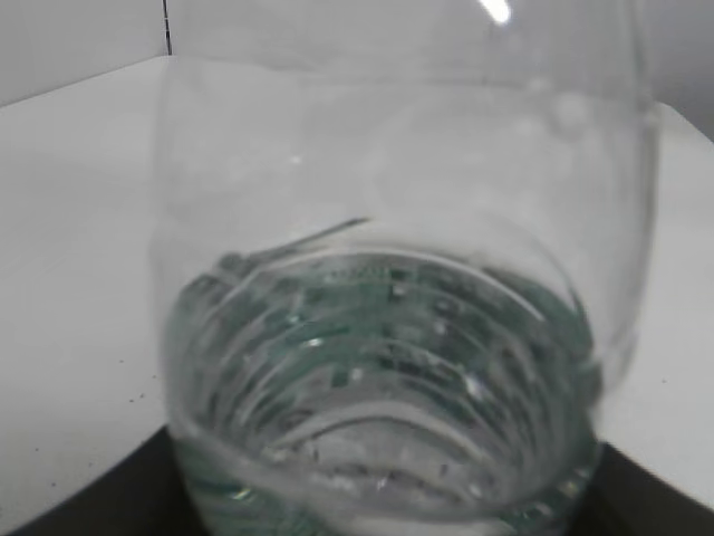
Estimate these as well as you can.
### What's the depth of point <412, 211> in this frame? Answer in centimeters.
35 cm.

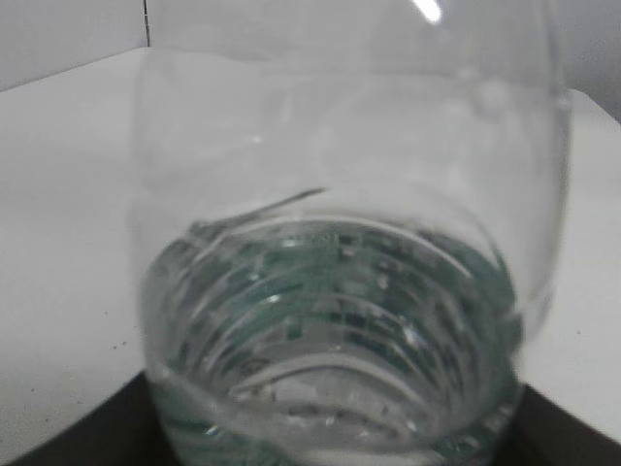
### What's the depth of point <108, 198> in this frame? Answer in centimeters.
30 cm.

